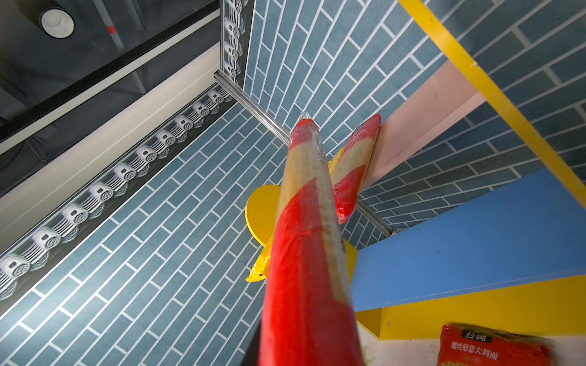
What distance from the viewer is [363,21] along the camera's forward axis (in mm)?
419

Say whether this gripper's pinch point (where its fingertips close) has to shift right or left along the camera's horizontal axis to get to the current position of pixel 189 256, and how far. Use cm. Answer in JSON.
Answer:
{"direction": "left", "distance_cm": 33.9}

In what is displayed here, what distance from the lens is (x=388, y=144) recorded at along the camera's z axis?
0.326 meters

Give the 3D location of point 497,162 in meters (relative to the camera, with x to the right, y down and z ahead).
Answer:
(0.457, -0.062, 0.475)

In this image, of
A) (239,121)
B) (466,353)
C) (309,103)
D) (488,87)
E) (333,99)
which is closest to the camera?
(488,87)

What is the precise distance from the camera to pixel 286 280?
0.073 meters

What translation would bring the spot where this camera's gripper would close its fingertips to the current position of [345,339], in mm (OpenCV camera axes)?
(14, -12, -38)

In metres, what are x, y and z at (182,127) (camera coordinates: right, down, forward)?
(-0.406, -0.209, 0.724)

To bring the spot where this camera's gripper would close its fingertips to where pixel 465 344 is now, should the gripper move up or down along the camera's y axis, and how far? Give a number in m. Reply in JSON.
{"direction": "down", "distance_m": 0.221}

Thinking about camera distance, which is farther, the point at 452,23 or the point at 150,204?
the point at 150,204

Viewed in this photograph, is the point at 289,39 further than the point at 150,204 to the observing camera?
No

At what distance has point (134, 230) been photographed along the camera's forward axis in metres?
0.610

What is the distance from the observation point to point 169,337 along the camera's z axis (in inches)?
23.26

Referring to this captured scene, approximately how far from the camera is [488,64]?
14.39 inches

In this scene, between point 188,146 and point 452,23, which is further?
point 188,146

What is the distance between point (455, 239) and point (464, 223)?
0.134 feet

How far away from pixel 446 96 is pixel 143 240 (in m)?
0.778

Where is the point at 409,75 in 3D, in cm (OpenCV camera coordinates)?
(24.2, -23.4, 44.8)

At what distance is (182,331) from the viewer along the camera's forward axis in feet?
1.982

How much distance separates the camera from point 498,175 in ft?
1.617

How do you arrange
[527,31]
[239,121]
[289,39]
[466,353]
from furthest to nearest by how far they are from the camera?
[239,121] → [289,39] → [466,353] → [527,31]

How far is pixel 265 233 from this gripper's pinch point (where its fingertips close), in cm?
46.6

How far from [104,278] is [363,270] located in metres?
0.734

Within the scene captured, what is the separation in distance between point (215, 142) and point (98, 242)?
433 mm

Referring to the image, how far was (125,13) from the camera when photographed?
158.8cm

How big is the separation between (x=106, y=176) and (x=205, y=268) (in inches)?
15.31

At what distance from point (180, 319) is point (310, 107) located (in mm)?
726
